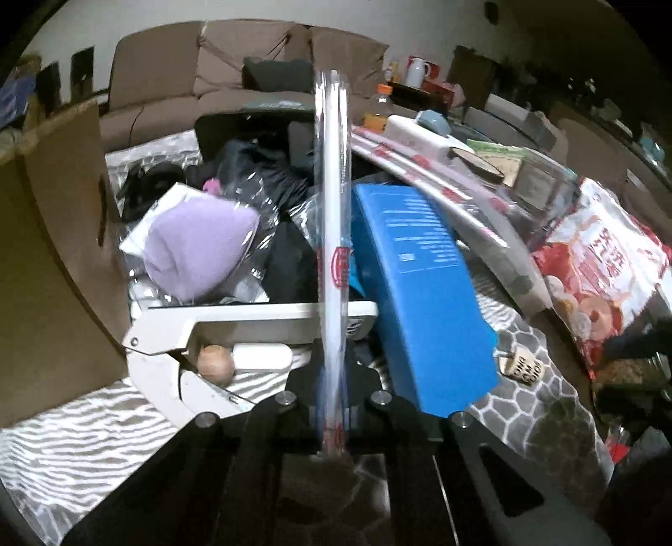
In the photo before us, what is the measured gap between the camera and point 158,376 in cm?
10.9

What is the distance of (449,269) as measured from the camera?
0.166 meters

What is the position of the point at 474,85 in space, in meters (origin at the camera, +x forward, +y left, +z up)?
(1.605, -1.278, 1.796)

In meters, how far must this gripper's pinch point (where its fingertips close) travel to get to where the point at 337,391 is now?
0.038

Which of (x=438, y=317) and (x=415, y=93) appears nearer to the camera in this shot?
(x=438, y=317)

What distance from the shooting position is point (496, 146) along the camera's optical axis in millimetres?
463

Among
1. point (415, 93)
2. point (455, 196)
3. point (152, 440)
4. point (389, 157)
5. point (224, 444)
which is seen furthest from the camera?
point (415, 93)

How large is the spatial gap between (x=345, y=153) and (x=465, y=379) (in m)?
0.145

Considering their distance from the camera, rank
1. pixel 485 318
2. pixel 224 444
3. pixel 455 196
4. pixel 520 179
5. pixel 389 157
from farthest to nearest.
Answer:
pixel 520 179 → pixel 485 318 → pixel 389 157 → pixel 455 196 → pixel 224 444

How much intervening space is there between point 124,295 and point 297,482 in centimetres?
17.8

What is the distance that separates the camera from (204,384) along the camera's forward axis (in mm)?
113

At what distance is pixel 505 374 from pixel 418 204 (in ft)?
0.525

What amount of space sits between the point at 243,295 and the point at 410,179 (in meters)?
0.150

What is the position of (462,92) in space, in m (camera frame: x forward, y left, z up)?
(1.656, -1.137, 1.697)

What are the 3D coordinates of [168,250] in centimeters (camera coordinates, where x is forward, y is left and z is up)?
(13.8, 10.5, 2.0)

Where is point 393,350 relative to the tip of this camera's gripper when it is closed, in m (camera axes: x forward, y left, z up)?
(0.018, -0.035, -0.006)

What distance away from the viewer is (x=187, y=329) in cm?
12.6

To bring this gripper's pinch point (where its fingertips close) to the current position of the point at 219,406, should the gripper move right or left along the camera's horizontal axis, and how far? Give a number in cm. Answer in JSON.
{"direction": "left", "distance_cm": 5.7}

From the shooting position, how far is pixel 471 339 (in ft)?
0.504

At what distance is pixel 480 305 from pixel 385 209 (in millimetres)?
153

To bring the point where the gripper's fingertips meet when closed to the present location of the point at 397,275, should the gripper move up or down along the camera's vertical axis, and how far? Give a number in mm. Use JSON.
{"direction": "up", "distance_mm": 39}

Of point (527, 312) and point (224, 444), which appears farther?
point (527, 312)

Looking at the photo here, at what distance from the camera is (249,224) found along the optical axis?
14.4 centimetres

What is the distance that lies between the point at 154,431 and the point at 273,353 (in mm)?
96

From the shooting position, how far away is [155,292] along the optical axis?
175 millimetres

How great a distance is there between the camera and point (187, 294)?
0.144 meters

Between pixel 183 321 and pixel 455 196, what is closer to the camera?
pixel 183 321
